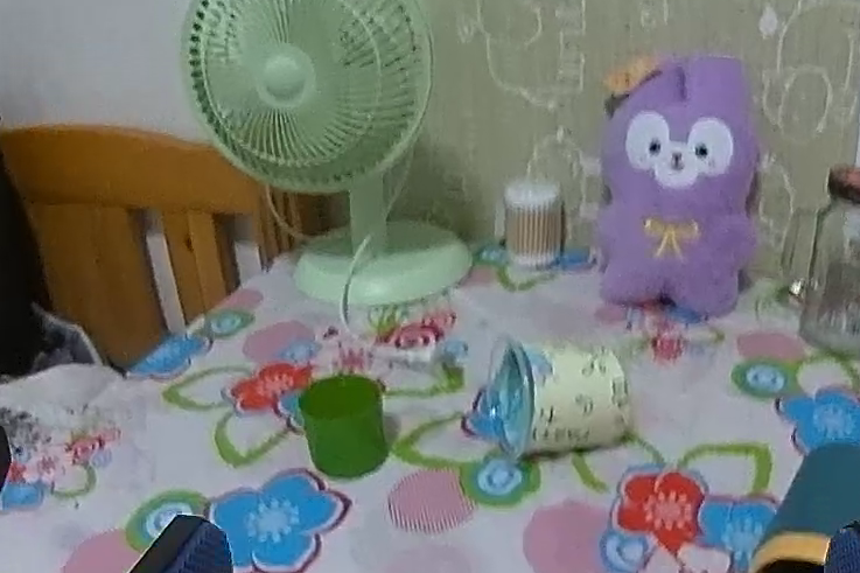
1. Which one would leave less free room on a small plate if set down on it, the purple plush toy at [678, 233] or the green cup at [341, 413]?
The purple plush toy
2. Set down on a tray, which would leave more free space on it, the purple plush toy at [678, 233] or the green cup at [341, 413]?
The green cup
3. To get the purple plush toy at [678, 233] sliding toward the green cup at [341, 413], which side of it do I hit, left or right, camera view?
Right
4. After a 90-degree clockwise rotation of the image, is the green cup at [341, 413] positioned below or above the purple plush toy at [678, 233]?
Above
